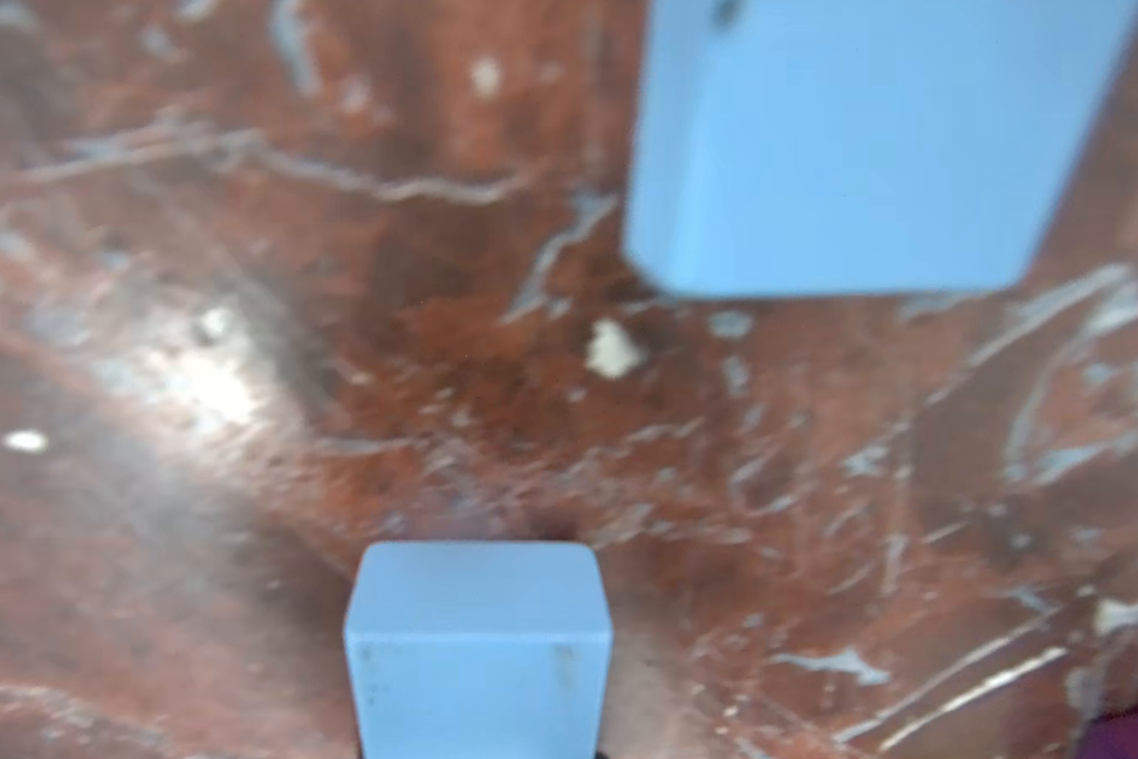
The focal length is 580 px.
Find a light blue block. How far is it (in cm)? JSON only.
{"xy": [478, 627], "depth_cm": 6.0}
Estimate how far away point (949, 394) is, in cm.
6.8
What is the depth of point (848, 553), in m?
0.08
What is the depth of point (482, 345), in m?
0.06
